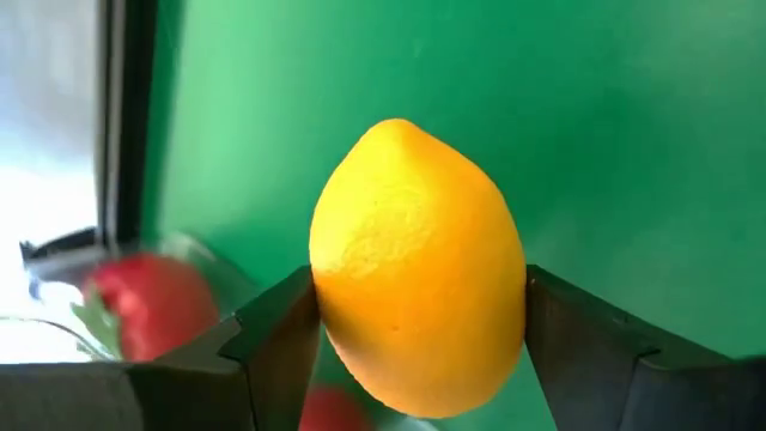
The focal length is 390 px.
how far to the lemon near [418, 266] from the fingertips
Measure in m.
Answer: 0.028 m
